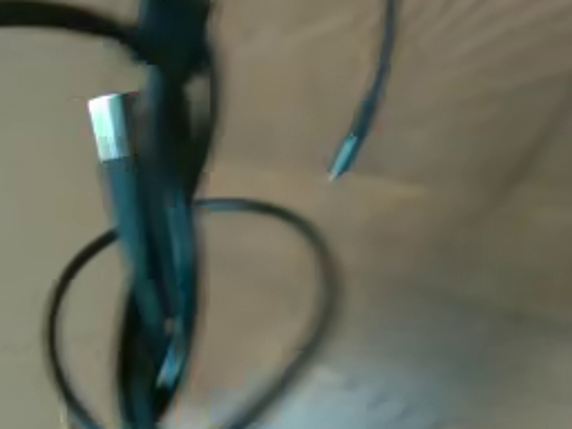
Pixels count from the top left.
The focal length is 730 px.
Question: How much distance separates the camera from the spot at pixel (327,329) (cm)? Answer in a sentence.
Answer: The spot at pixel (327,329) is at a depth of 60.2 centimeters.

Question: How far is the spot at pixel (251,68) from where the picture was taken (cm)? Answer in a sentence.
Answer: Measured from the camera, the spot at pixel (251,68) is 66.6 centimeters away.

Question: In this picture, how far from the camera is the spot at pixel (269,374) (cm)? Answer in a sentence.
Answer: The spot at pixel (269,374) appears at a camera distance of 68.6 centimeters.

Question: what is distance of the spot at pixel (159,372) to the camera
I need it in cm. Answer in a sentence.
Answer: In this image, the depth of the spot at pixel (159,372) is roughly 15.7 centimeters.

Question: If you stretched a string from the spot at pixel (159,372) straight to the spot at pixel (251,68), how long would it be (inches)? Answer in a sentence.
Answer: Measured in 3D, the distance from the spot at pixel (159,372) to the spot at pixel (251,68) is 21.1 inches.

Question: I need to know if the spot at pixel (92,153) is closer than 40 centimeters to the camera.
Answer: No

